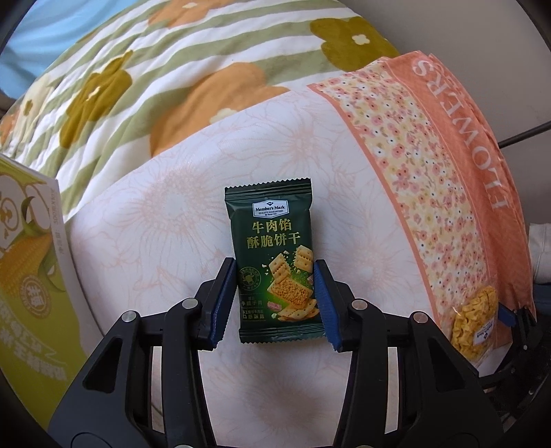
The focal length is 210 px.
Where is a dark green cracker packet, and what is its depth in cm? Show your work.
Location: (268, 215)
Edge pixels: (237, 265), (313, 258)
Apparent size = sqrt((313 - 237)^2 + (265 - 258)^2) = 76 px
Real size: about 4.2 cm
Distance from the camera = focal length * real size / apparent size = 210 * 4.2 / 76 = 11.6 cm
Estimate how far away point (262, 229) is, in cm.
11.6
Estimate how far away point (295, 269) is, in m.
0.112
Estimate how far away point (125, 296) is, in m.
0.116
